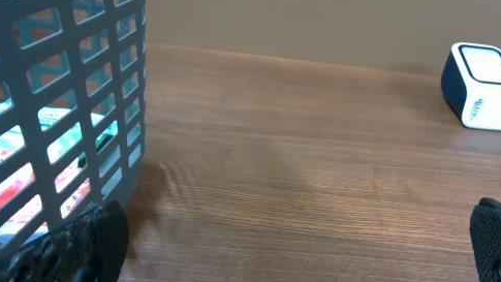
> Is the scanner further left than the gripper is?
no
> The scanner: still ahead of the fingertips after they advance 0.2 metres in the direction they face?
yes
